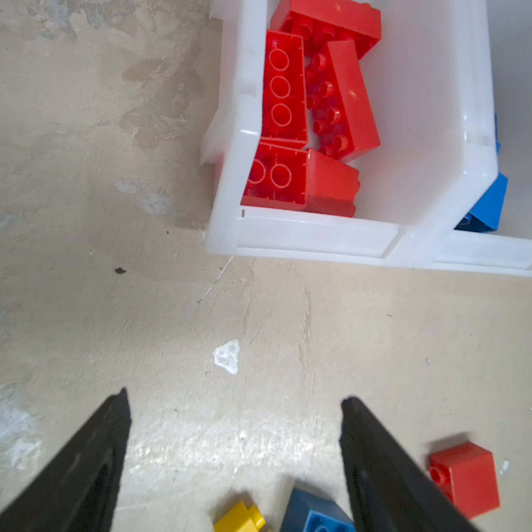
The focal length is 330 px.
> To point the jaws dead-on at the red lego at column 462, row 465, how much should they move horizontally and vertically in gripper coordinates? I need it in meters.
0.145m to the right, 0.131m down.
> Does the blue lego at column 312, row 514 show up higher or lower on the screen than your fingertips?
Lower.
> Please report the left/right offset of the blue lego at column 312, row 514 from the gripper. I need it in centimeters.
4.1cm to the right.
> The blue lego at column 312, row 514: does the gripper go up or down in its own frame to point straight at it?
Down.
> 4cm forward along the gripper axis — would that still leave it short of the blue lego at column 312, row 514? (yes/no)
No.
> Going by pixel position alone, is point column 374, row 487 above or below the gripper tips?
Below.
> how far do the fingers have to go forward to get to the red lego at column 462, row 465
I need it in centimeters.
6.0cm.
